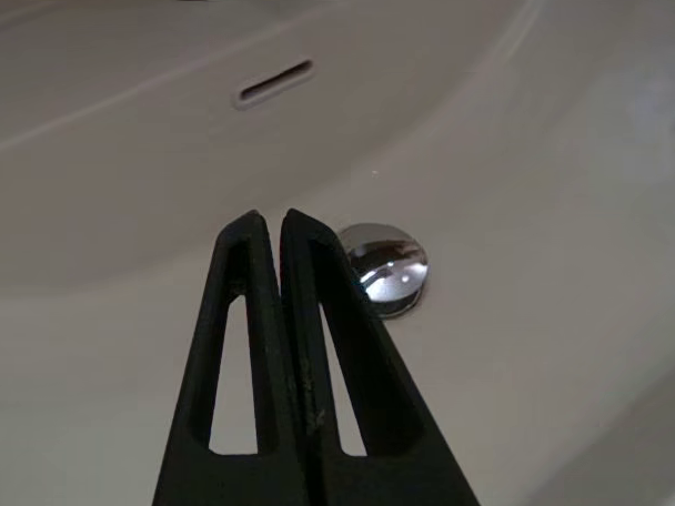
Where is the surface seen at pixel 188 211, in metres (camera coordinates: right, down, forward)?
(-0.098, -0.027, 0.464)

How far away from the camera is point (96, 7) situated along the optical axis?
1.532ft

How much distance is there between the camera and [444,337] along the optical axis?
0.451 meters

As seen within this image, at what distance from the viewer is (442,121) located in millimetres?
568

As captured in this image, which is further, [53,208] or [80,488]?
[53,208]

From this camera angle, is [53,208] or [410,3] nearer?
[53,208]

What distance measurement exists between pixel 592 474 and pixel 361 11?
315 millimetres

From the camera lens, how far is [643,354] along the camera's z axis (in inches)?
17.43

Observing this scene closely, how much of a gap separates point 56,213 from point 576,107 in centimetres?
38.5

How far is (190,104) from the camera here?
0.437 metres

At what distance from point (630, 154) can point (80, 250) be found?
0.384 metres

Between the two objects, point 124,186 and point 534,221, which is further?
point 534,221

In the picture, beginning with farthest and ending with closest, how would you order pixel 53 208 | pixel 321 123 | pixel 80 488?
pixel 321 123, pixel 53 208, pixel 80 488

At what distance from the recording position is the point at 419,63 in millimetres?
544

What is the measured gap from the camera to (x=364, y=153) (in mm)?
540

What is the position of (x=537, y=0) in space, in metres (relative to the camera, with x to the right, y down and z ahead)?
(0.151, -0.195, 0.595)

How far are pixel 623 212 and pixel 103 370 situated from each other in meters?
0.356

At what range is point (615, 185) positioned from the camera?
53.3cm

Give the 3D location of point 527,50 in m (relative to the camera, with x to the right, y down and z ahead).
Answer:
(0.142, -0.156, 0.590)

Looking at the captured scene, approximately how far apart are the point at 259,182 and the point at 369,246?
0.283 feet

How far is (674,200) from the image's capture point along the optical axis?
521 mm

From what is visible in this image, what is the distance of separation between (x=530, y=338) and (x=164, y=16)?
1.001 feet

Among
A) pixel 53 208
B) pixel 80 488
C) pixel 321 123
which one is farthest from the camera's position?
pixel 321 123
